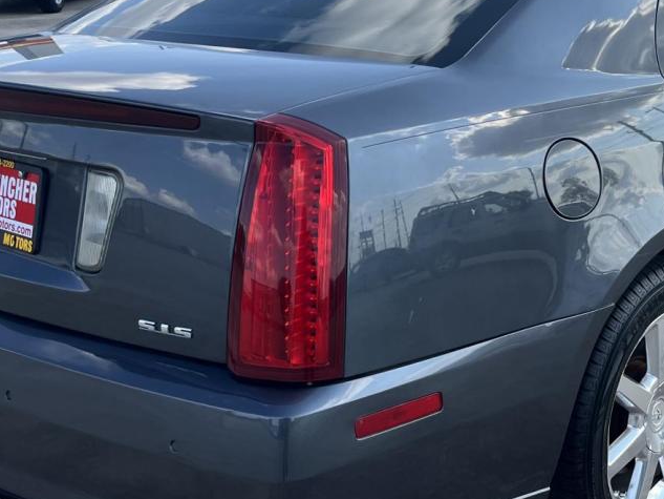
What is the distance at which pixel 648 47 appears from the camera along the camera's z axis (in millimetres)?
2884

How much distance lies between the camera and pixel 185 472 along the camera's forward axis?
7.45ft

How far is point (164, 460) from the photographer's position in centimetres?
229

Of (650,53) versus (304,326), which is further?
(650,53)

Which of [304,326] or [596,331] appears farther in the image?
[596,331]

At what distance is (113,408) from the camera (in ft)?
7.67

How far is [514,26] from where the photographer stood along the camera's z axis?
268 cm

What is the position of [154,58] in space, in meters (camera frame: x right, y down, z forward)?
(-0.39, -0.42, 2.74)

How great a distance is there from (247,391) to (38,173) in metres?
0.66

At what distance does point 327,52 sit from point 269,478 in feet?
3.42

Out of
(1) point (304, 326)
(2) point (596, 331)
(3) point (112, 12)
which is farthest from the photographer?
(3) point (112, 12)

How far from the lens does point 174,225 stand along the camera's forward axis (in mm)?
2300

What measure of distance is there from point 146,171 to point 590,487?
3.93 ft

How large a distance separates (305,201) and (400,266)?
22 centimetres

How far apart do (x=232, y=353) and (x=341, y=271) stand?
249 mm

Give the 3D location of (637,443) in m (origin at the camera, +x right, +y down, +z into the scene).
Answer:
(0.72, 0.46, 2.87)

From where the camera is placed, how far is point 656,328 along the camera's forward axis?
9.30 feet

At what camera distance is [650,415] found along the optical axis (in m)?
2.90

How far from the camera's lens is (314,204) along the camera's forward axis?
220 centimetres

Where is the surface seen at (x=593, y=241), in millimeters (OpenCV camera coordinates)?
(553, -17, 2564)

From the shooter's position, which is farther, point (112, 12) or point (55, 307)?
point (112, 12)

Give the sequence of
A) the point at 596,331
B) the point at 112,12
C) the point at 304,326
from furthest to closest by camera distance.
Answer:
the point at 112,12, the point at 596,331, the point at 304,326

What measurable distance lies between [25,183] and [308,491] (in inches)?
34.6
